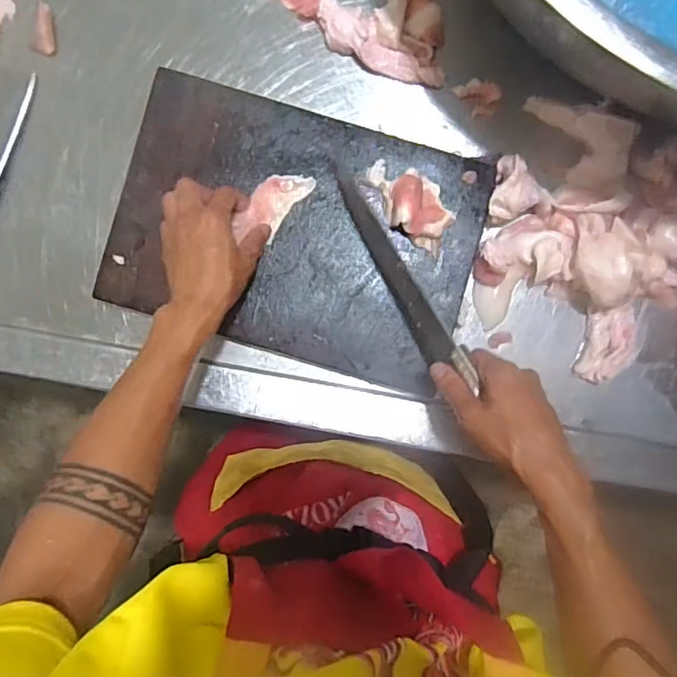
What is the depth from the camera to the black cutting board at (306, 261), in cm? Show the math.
Edges: (122, 185), (466, 285)
True size parallel to the image plane ≈ 37.9 cm
Size in pixels = sqrt((466 - 122)^2 + (285 - 185)^2) = 358 px
Focal length ≈ 550 px
Depth = focal length * true size / size in pixels = 550 * 37.9 / 358 = 58.2 cm
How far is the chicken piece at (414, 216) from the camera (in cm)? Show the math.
Edges: (366, 171), (447, 228)
True size parallel to the image plane ≈ 10.2 cm
Size in pixels = sqrt((447 - 366)^2 + (228 - 171)^2) = 99 px
Depth = focal length * true size / size in pixels = 550 * 10.2 / 99 = 56.7 cm
